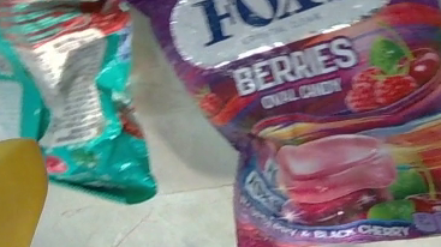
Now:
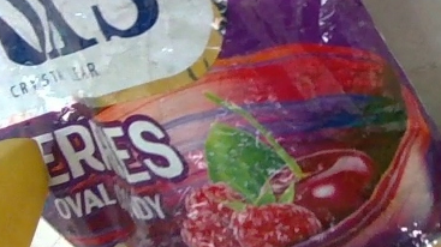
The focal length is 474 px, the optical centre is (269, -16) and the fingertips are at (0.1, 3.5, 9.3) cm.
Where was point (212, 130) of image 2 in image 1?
[376, 39]
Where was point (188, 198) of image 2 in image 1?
[355, 77]
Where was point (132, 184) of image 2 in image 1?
[325, 74]
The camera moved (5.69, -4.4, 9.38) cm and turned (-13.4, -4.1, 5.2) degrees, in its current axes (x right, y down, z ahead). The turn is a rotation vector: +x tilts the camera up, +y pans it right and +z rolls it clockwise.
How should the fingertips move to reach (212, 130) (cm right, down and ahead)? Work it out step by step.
Same point in image 1: (376, 39)
Lens distortion: small
Corrected for the turn = (376, 39) rotated by (13.4, 4.1, -5.2) degrees = (412, -84)
Shift in y = -84 - 130 = -214 px
Pixels from centre = -84 - (-16) = -68 px
Depth = (focal length × move down - pixels from centre × move ahead) / shift = (474 × (-4.4) - (-68) × 9.38) / (-214) = (-2085.6 - (-637.84)) / (-214) = -1447.76 / (-214) = 6.8 cm
Right of the camera = (x - centre x) × depth / focal length = (212 - 269) × 6.8 / 474 = -0.8 cm
Down from the camera = (y - centre y) × depth / focal length = (130 - (-16)) × 6.8 / 474 = 2.1 cm
Offset = (right, down, depth) - fingertips = (-0.8, 2.1, 6.8) - (0.1, 3.5, 9.3) = (-0.9, -1.4, -2.5) cm
Between the fingers? no
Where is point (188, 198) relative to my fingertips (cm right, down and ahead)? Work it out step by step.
Same point in image 1: (355, 77)
Lens distortion: small
Corrected for the turn = (355, 77) rotated by (13.4, 4.1, -5.2) degrees = (392, -44)
Shift in y = -44 - 198 = -242 px
Pixels from centre = -44 - (-16) = -28 px
Depth = (focal length × move down - pixels from centre × move ahead) / shift = (474 × (-4.4) - (-28) × 9.38) / (-242) = (-2085.6 - (-262.64)) / (-242) = -1822.96 / (-242) = 7.5 cm
Right of the camera = (x - centre x) × depth / focal length = (188 - 269) × 7.5 / 474 = -1.3 cm
Down from the camera = (y - centre y) × depth / focal length = (198 - (-16)) × 7.5 / 474 = 3.4 cm
Offset = (right, down, depth) - fingertips = (-1.3, 3.4, 7.5) - (0.1, 3.5, 9.3) = (-1.4, -0.1, -1.8) cm
Between the fingers? yes
